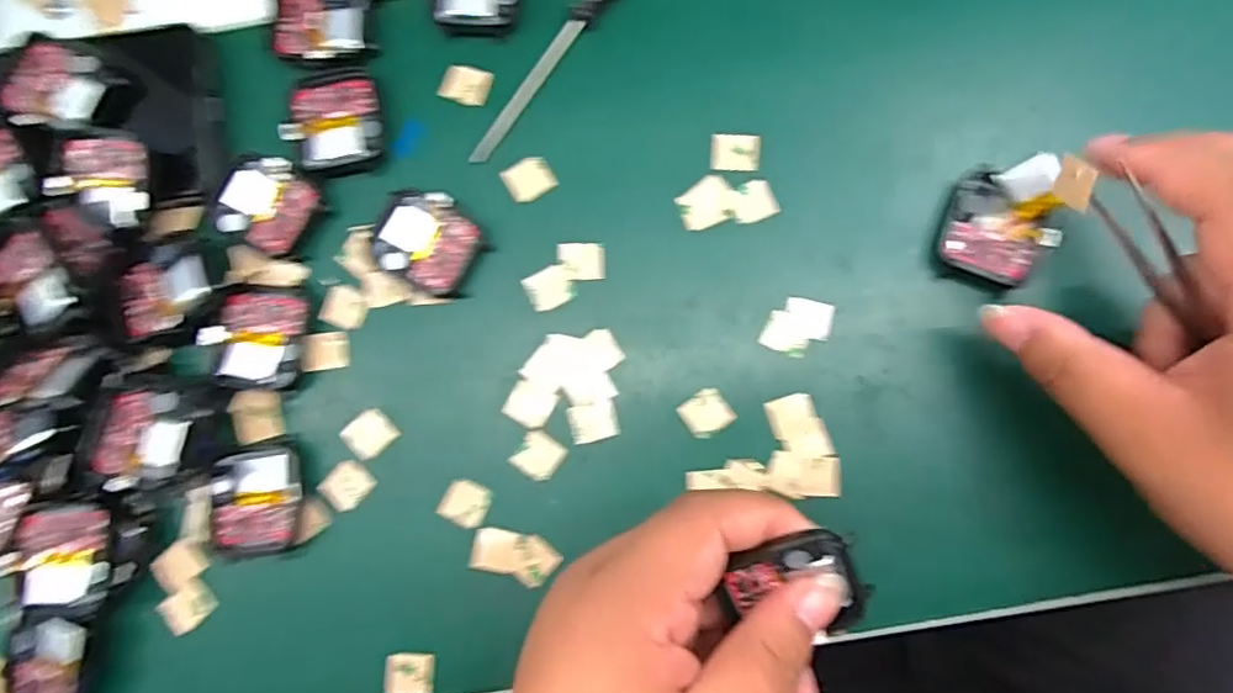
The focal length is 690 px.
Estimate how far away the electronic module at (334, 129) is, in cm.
29.4
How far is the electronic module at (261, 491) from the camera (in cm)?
27.8
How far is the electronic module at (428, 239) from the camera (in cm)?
28.7
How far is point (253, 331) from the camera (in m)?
0.279
